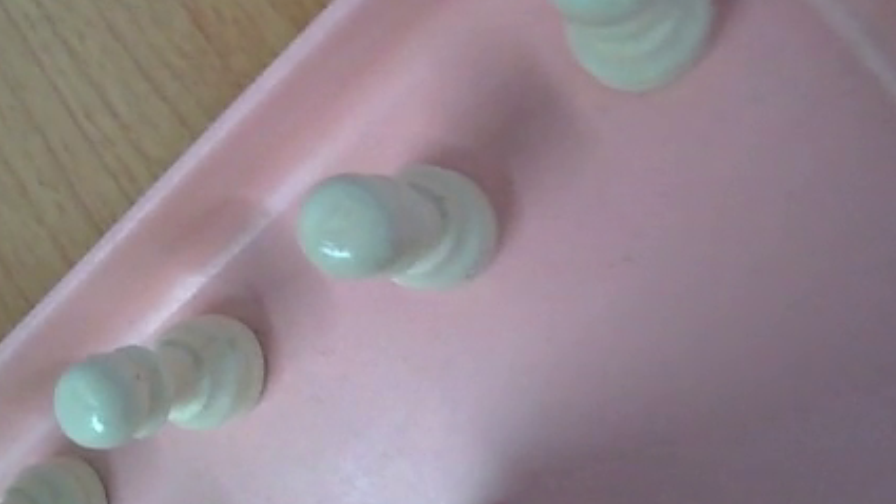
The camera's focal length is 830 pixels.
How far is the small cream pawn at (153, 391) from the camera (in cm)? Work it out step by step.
Physical size ≈ 2.8 cm
Edges: (62, 427), (260, 350)
Apparent size = √((260 - 62)² + (427 - 350)²) = 212 px
Depth = focal length · physical size / apparent size = 830 · 2.8 / 212 = 11.0 cm
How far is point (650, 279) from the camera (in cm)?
9.8
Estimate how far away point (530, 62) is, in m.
0.100
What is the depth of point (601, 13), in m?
0.072
